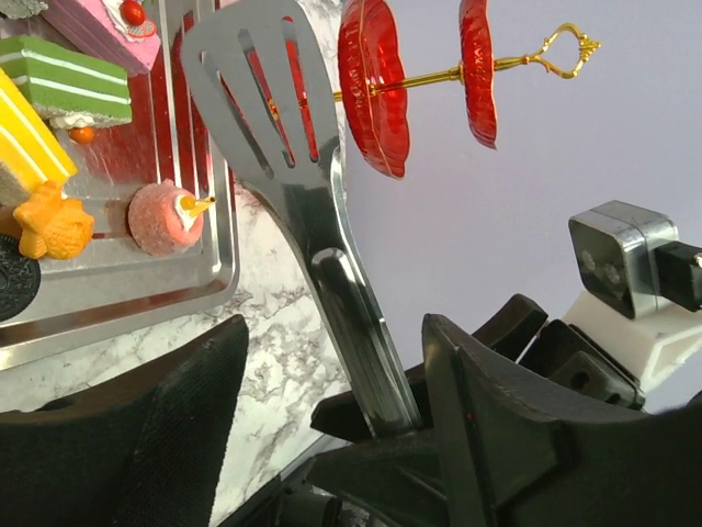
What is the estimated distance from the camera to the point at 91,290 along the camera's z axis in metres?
0.277

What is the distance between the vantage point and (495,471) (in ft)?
0.244

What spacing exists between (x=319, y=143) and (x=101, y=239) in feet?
0.702

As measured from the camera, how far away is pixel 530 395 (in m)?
0.076

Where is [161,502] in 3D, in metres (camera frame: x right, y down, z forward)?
(-0.037, 0.045, 0.082)

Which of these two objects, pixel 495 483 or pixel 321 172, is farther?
pixel 321 172

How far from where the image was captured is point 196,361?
0.330 feet

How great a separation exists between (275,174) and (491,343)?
13.0cm

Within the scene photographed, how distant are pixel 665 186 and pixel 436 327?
0.659m

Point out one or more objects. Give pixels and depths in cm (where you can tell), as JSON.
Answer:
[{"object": "red tiered stand", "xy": [372, 80]}, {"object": "slotted spatula", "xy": [264, 99], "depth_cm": 13.7}]

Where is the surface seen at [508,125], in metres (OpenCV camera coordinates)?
(0.246, -0.230, 0.685)

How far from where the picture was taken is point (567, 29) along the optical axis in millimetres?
399

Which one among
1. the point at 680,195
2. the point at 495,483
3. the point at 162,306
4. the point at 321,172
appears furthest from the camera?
the point at 680,195

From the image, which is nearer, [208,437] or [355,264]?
[208,437]

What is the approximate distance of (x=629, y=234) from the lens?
167 mm

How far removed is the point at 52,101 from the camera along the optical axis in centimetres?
22.6

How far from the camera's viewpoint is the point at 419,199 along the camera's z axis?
732 mm

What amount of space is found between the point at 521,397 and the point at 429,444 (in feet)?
0.345
